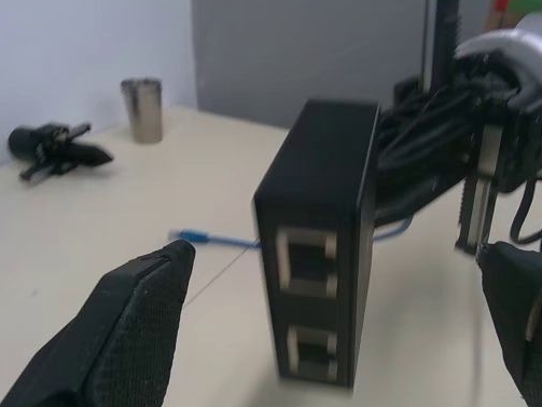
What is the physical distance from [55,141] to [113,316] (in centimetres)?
64.7

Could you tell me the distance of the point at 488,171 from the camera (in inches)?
6.45

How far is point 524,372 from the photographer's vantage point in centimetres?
7.6

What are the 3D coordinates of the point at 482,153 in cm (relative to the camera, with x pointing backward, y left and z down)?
(-16.4, -8.4, -2.0)

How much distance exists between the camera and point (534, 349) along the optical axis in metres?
0.072

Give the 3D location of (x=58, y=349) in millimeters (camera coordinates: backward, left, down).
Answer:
(-63, 31, 21)

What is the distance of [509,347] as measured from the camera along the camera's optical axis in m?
0.082

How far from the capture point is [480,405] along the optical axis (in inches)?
11.00

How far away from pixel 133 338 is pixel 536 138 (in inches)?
6.18

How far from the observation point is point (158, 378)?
81 millimetres

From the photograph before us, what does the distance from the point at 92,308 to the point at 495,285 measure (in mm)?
80

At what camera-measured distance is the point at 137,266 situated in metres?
0.084

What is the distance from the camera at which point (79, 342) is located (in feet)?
0.207

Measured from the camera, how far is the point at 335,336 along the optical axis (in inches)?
4.86

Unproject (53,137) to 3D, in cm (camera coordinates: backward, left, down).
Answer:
(-63.8, 31.5, -9.5)

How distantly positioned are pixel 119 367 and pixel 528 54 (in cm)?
18.4

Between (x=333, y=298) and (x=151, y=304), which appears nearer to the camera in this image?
(x=151, y=304)

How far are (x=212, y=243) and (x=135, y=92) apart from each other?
1.258 ft

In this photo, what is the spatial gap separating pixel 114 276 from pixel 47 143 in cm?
64.1
